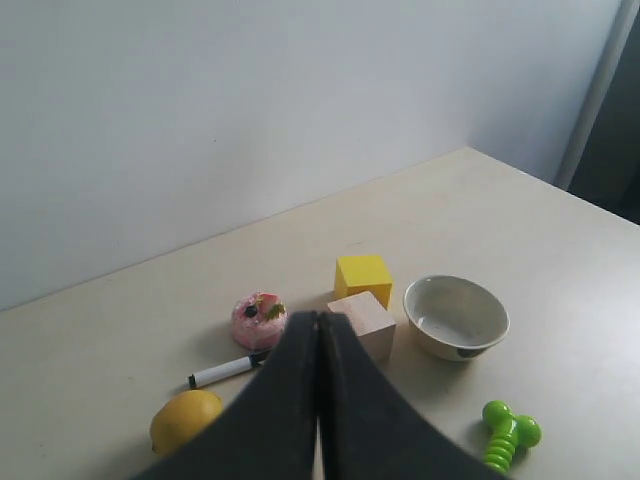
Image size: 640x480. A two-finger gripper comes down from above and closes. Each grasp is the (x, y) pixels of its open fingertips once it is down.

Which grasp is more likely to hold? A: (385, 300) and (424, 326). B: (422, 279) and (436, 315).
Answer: B

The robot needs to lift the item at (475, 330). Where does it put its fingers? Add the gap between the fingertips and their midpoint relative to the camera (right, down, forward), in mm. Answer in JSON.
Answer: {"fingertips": [[457, 329], [515, 365]], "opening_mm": 76, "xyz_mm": [200, 154, 591]}

